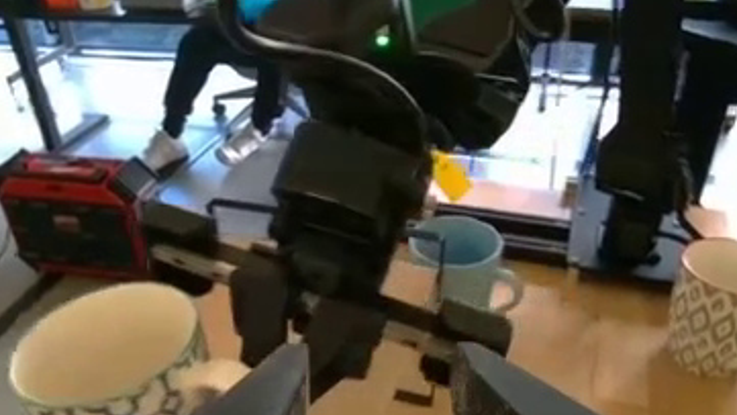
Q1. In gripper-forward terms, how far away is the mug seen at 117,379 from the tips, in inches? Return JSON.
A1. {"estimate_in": 7.2}

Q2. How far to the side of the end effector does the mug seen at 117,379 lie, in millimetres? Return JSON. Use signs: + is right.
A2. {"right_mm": -107}

